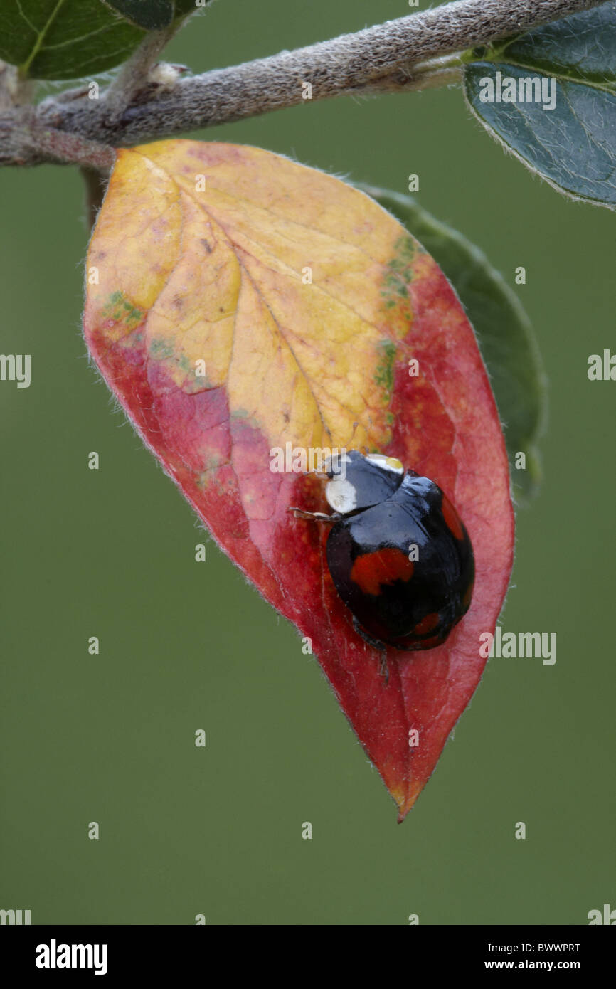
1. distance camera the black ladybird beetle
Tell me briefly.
Depth: 5.1 centimetres.
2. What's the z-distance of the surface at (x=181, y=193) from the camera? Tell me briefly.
Roughly 4.9 centimetres.
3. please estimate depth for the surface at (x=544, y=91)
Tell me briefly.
I'd estimate 5.1 centimetres.
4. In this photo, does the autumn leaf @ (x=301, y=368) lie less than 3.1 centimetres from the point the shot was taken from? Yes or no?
No.
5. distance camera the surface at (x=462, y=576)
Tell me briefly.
Roughly 4.9 centimetres from the viewpoint.
